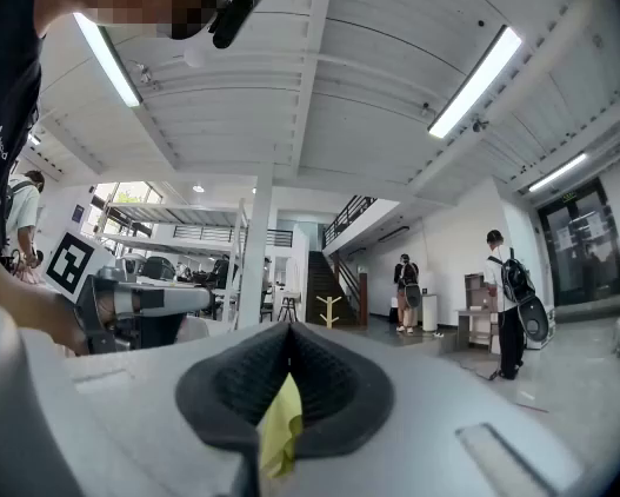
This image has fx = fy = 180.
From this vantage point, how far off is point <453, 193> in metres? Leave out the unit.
3.22
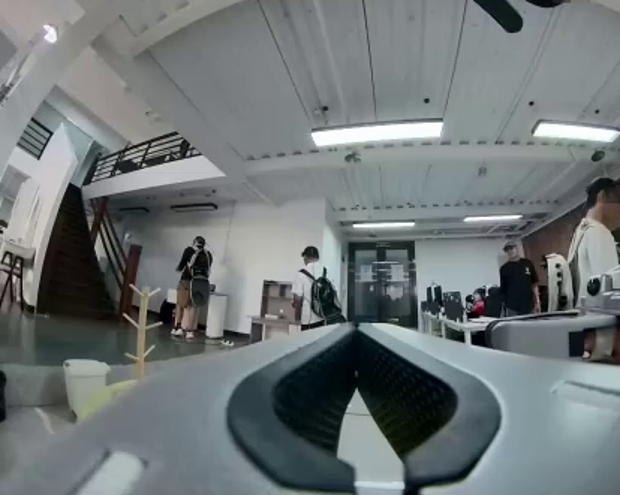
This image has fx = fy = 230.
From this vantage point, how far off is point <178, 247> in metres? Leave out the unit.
5.05
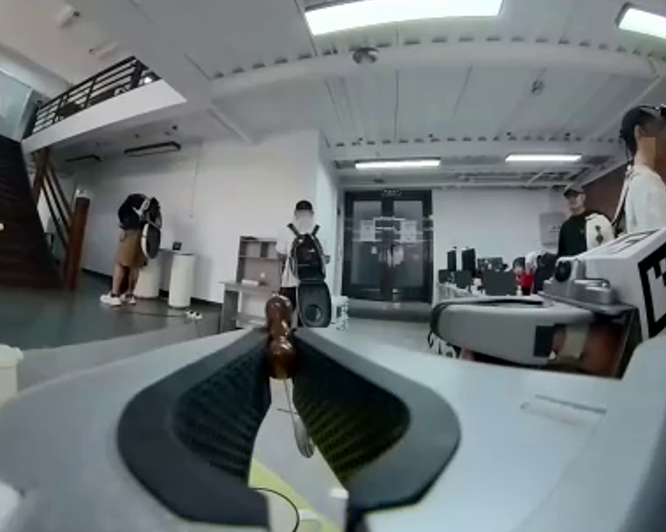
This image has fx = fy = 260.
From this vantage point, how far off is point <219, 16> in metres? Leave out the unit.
1.45
